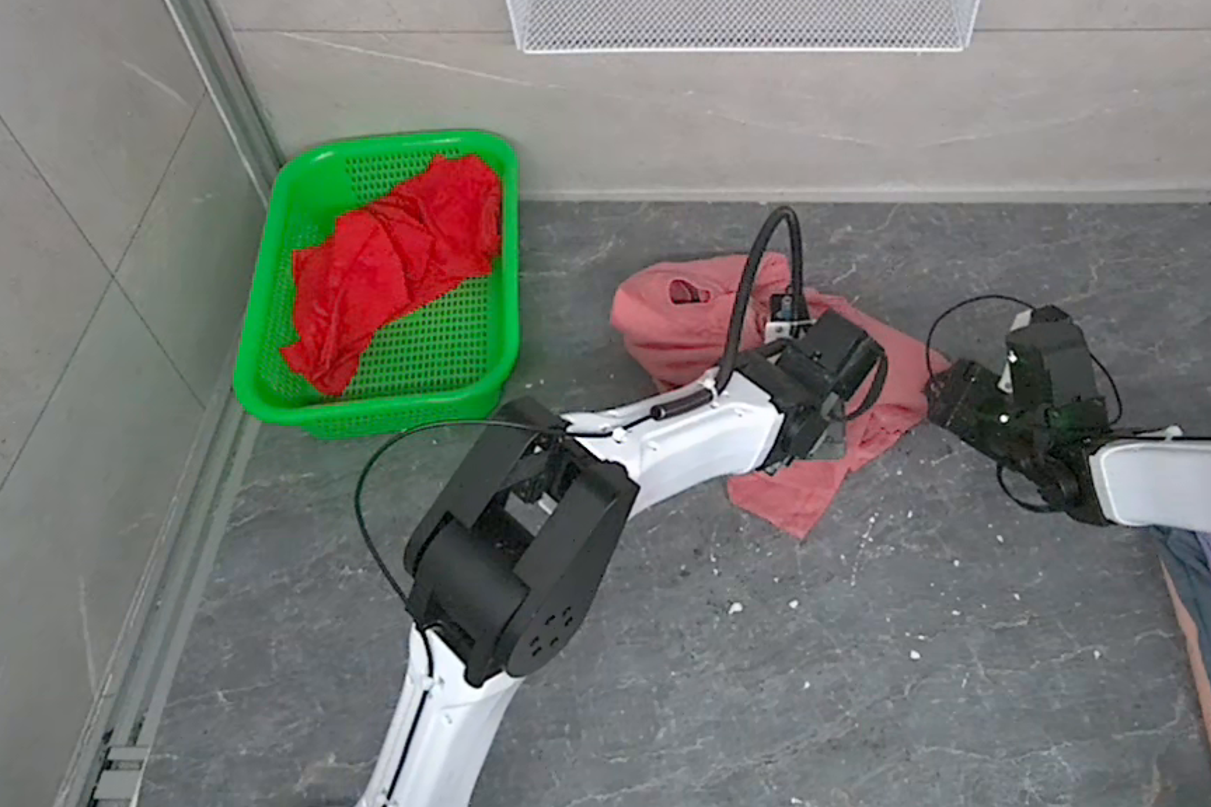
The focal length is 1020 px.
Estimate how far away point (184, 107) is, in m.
1.06
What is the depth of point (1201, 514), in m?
0.63
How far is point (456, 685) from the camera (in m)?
0.57
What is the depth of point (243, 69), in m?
1.11
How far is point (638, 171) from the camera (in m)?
1.24
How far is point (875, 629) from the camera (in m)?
0.90
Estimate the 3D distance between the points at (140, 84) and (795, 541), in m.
0.76
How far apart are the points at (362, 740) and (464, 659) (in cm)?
36.8
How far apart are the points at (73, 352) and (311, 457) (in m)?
0.23
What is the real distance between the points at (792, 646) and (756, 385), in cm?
29.9
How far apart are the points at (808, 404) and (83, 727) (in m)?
0.71
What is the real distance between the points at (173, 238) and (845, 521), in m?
0.73
